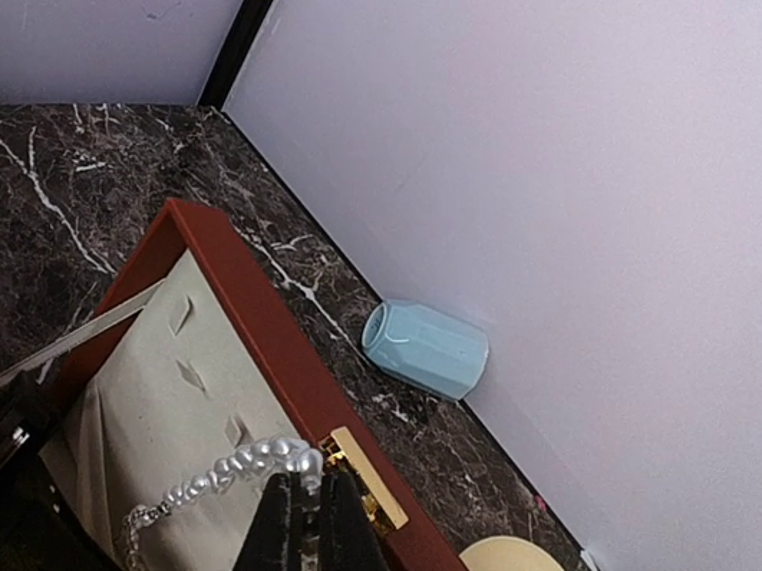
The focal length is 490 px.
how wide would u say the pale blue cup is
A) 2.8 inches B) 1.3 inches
A
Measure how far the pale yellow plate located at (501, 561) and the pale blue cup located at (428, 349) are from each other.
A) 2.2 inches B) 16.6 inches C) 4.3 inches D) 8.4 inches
D
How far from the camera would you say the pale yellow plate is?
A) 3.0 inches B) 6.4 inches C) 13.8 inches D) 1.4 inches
C
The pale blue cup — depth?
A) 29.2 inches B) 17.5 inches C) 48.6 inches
B
